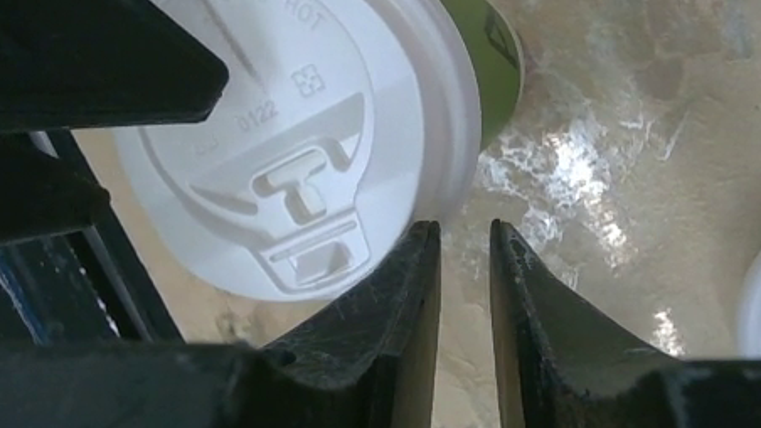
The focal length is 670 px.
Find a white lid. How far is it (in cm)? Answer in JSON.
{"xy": [340, 137], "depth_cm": 14.0}
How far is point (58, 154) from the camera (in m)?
0.361
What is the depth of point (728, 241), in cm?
23.5
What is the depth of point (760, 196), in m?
0.227
